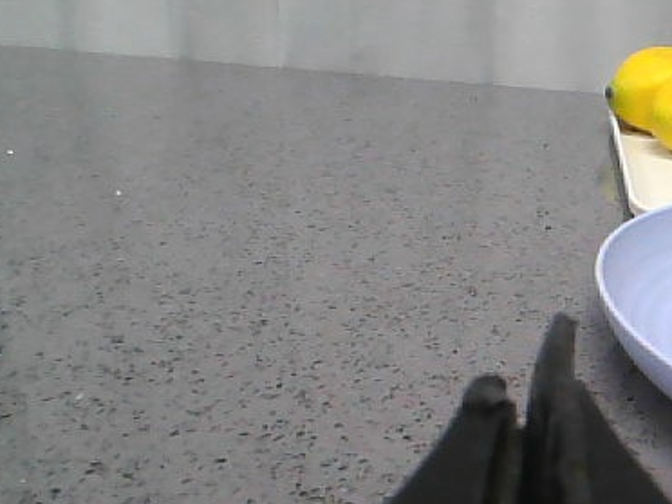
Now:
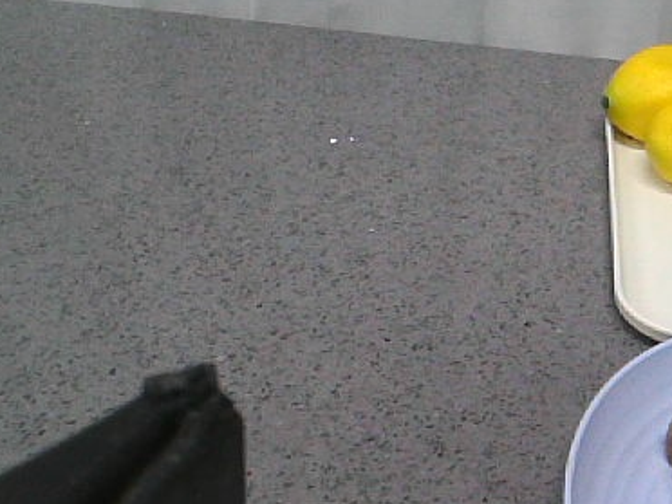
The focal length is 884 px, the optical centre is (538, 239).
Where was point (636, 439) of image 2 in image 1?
[659, 278]
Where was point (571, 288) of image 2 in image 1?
[588, 209]
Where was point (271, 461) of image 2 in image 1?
[315, 295]
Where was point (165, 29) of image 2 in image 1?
[202, 70]
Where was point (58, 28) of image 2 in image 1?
[105, 68]
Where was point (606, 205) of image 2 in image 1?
[615, 167]
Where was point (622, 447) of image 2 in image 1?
[646, 278]
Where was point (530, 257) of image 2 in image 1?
[547, 193]
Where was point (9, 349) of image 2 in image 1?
[66, 231]
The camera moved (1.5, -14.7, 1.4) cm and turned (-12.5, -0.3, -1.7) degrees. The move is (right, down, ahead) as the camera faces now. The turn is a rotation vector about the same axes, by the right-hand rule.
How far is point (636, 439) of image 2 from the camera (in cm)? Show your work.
Match in image 1: (659, 278)
Lens distortion: small
Without the rotation = (659, 278) rotated by (12.5, 0.3, 1.7) degrees = (667, 87)
Shift in y = 87 - 439 = -352 px
Pixels from centre = 87 - 239 = -152 px
Depth = (focal length * move down - pixels from centre * move ahead) / shift = (884 * (-14.7) - (-152) * 1.4) / (-352) = (-12994.8 - (-212.8)) / (-352) = -12782 / (-352) = 36.3 cm
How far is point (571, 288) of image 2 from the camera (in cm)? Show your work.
Match in image 1: (588, 209)
Lens distortion: small
Without the rotation = (588, 209) rotated by (12.5, 0.3, 1.7) degrees = (598, 13)
Shift in y = 13 - 288 = -275 px
Pixels from centre = 13 - 239 = -226 px
Depth = (focal length * move down - pixels from centre * move ahead) / shift = (884 * (-14.7) - (-226) * 1.4) / (-275) = (-12994.8 - (-316.4)) / (-275) = -12678.4 / (-275) = 46.1 cm
